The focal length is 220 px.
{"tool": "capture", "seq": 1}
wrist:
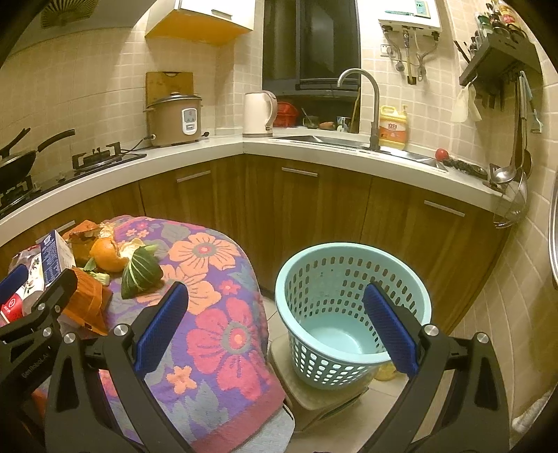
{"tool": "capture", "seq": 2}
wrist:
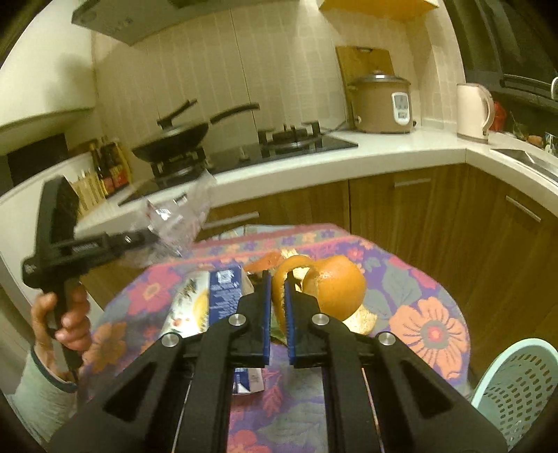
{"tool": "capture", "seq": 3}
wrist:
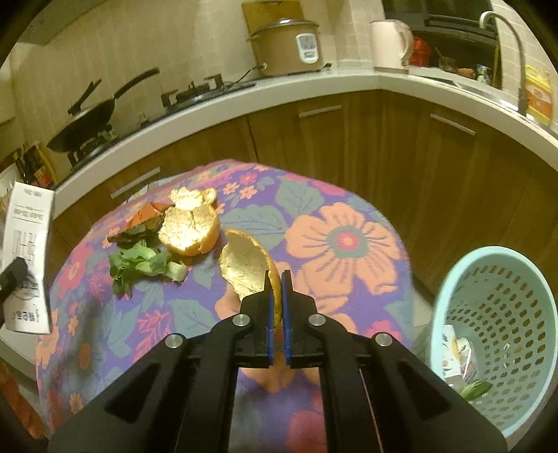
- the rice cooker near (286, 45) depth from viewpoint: 56.9 centimeters.
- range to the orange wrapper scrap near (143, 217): 23.3 centimeters.
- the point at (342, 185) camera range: 72.7 centimeters.
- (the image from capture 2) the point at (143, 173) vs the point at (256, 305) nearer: The point at (256, 305).
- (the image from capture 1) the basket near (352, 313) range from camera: 49.0 centimeters.
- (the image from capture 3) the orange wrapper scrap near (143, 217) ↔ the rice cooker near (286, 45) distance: 75.0 centimeters.
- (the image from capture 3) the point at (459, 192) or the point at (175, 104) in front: The point at (459, 192).
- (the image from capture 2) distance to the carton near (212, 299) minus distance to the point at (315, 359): 13.7 centimeters.
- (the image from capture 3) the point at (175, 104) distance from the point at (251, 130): 35.5 centimeters.
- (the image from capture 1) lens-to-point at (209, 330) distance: 19.7 centimeters.
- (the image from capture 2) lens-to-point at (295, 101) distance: 89.4 centimeters.
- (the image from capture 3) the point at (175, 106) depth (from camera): 54.5 centimeters.
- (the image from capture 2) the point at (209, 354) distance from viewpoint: 6.1 centimeters.
